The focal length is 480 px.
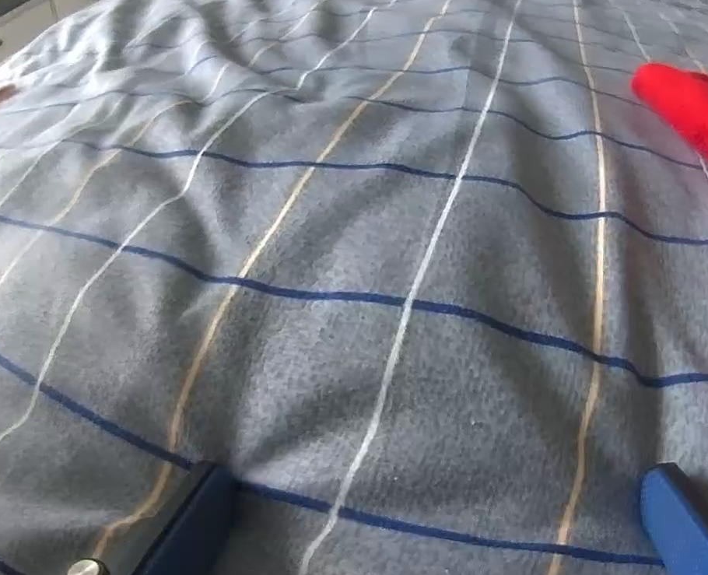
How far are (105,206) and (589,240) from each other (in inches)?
6.61

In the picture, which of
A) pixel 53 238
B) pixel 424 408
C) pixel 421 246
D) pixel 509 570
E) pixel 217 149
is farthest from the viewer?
pixel 217 149

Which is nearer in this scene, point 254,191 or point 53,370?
point 53,370

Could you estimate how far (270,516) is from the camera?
8.9 cm

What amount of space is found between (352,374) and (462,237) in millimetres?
52

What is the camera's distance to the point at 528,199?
0.468ft

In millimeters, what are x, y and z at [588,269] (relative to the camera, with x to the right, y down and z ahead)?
(64, -6, 120)

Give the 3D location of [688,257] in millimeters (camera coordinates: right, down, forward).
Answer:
(101, -11, 121)

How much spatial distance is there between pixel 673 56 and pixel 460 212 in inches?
11.45

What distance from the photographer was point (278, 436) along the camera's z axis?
96mm

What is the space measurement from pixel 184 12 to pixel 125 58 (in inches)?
3.86

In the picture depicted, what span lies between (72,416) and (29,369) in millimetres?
27

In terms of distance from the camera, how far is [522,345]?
0.104 metres

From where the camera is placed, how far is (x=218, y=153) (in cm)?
17.8

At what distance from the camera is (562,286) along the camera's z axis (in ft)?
0.380

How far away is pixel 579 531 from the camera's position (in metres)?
0.079

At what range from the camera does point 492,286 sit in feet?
0.385

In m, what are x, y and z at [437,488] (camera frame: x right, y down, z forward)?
(0.015, 0.038, 0.085)

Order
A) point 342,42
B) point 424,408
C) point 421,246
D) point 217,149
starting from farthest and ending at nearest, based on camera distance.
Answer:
1. point 342,42
2. point 217,149
3. point 421,246
4. point 424,408

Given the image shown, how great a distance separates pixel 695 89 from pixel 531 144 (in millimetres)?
98

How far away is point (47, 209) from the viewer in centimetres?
16.9

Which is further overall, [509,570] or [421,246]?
[421,246]

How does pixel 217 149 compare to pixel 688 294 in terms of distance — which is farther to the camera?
pixel 217 149
